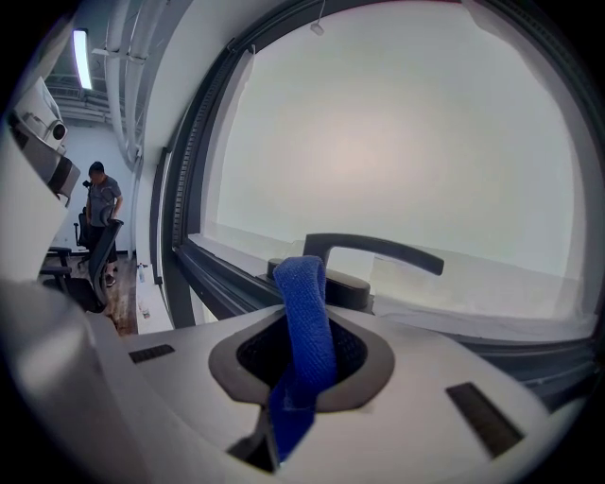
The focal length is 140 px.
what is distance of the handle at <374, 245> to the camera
11.0 cm
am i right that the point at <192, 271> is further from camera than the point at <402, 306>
Yes
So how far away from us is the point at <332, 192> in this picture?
16.1 cm
